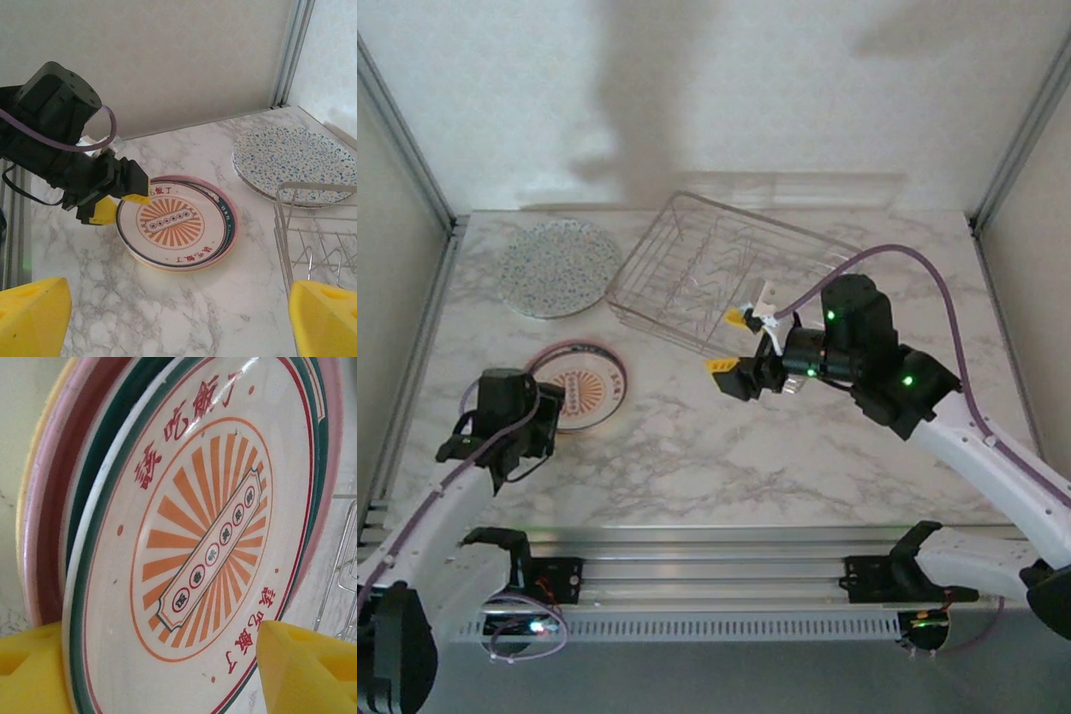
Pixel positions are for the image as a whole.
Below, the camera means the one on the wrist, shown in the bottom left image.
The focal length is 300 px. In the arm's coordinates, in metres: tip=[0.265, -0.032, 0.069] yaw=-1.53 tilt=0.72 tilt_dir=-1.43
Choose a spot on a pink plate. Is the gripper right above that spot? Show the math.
Pink plate: at (47, 488)
Where the gripper would land: (131, 601)
Error right in the picture ≈ -0.024 m
Error up in the picture ≈ 0.047 m
Picture right, in the arm's axes = (cos(yaw), sin(yaw)) = (cos(-1.53), sin(-1.53)) = (0.041, -0.999)
Picture up, in the arm's axes = (-sin(yaw), cos(yaw)) = (0.999, 0.041)
Move = error right × picture right + error up × picture up = -0.024 × (0.041, -0.999) + 0.047 × (0.999, 0.041) = (0.046, 0.026) m
Goal = tip + move = (0.265, -0.032) + (0.046, 0.026) = (0.311, -0.006) m
Distance to move = √(0.046² + 0.026²) = 0.053 m
Lined up (within 0.02 m)? 0.053 ≥ 0.02, so no
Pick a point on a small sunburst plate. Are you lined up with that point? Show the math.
Small sunburst plate: at (208, 551)
Where the gripper would land: (131, 601)
Error right in the picture ≈ 0.048 m
Error up in the picture ≈ 0.002 m
Picture right, in the arm's axes = (cos(yaw), sin(yaw)) = (cos(-1.53), sin(-1.53)) = (0.041, -0.999)
Picture up, in the arm's axes = (-sin(yaw), cos(yaw)) = (0.999, 0.041)
Move = error right × picture right + error up × picture up = 0.048 × (0.041, -0.999) + 0.002 × (0.999, 0.041) = (0.004, -0.048) m
Goal = tip + move = (0.265, -0.032) + (0.004, -0.048) = (0.269, -0.080) m
Distance to move = √(0.004² + (-0.048)²) = 0.048 m
Lined up (within 0.02 m)? 0.048 ≥ 0.02, so no
